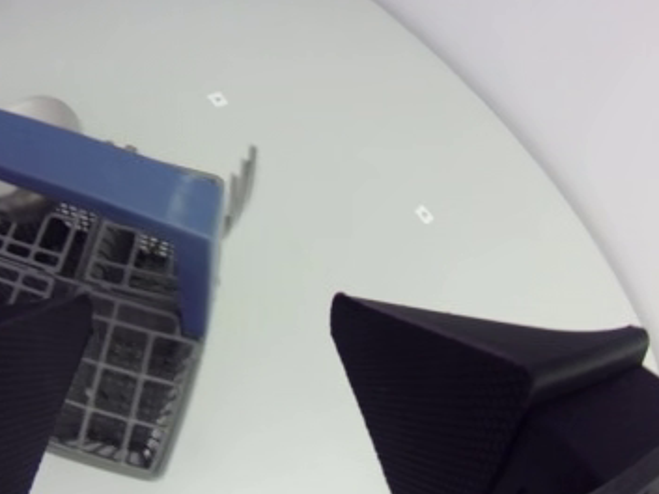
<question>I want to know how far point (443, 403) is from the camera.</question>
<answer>around 6.7 centimeters</answer>
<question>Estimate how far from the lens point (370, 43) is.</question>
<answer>around 53.8 centimeters</answer>
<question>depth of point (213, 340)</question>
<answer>around 29.1 centimeters</answer>
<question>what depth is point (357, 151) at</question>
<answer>around 42.7 centimeters</answer>
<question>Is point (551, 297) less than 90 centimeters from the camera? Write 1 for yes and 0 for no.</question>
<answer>1</answer>
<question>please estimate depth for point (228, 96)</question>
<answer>around 39.8 centimeters</answer>
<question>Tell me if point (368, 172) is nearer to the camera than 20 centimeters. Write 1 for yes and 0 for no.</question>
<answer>0</answer>
